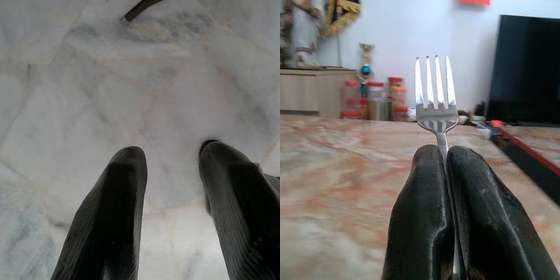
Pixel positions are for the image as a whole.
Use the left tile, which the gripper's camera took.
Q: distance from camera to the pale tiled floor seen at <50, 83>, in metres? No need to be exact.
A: 0.72
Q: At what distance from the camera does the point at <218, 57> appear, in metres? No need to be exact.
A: 0.63
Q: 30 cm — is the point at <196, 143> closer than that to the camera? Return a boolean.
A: false
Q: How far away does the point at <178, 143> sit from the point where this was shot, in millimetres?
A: 648
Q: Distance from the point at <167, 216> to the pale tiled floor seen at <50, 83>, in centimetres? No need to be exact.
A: 49
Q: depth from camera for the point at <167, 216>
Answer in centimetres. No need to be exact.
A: 65
